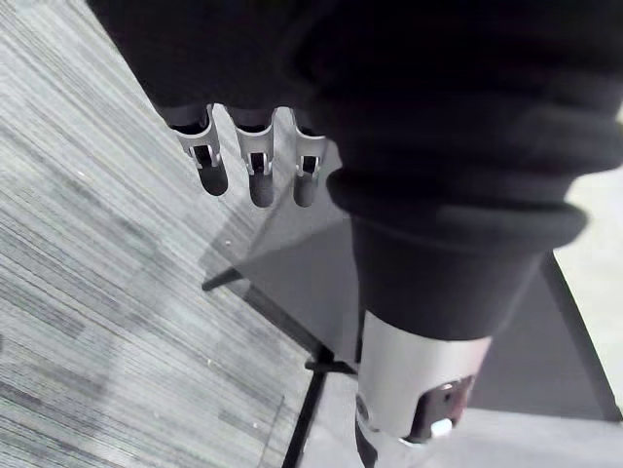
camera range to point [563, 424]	48.9 cm.
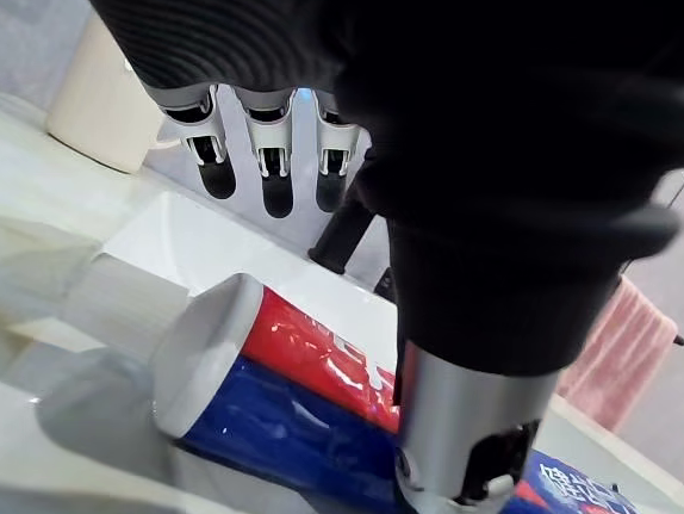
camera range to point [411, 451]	7.3 cm.
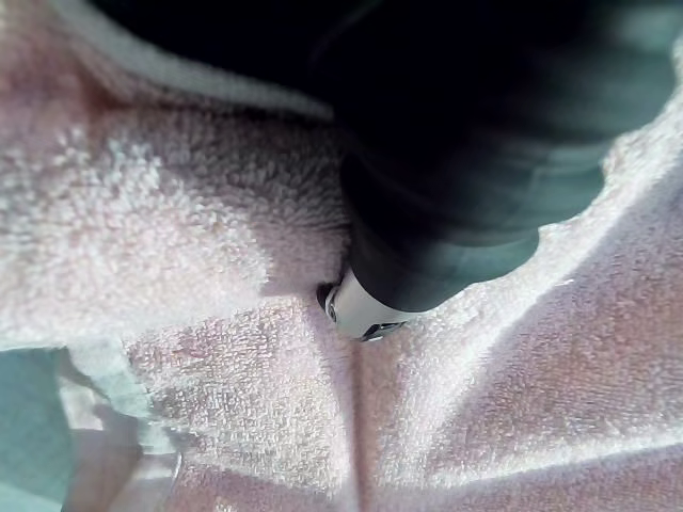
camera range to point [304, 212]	9.2 cm.
